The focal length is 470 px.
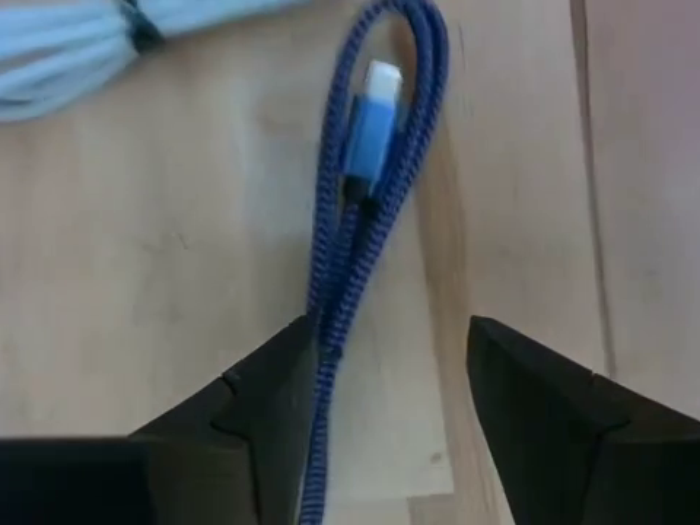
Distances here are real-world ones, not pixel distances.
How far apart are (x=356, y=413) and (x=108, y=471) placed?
10.3 centimetres

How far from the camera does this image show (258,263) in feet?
0.42

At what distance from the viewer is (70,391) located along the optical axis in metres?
0.14

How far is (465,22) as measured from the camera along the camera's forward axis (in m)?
0.12

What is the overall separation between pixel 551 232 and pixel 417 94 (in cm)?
4.9

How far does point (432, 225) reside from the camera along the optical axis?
0.12 m

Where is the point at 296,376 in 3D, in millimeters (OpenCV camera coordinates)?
(-9, 19, 78)

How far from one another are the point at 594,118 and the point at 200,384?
127mm

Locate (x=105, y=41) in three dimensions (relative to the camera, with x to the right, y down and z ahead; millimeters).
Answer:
(-60, -54, 116)

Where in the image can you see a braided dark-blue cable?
[358, 204]

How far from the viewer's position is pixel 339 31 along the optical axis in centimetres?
11.9

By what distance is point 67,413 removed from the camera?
0.465ft

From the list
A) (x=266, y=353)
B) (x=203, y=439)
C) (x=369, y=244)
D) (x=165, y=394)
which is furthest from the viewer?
(x=165, y=394)

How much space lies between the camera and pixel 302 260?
0.420ft

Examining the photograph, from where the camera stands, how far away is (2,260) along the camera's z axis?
0.14m

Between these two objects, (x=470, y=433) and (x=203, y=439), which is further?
(x=470, y=433)

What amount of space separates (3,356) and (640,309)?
18.0cm

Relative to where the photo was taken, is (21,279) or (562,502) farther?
(21,279)
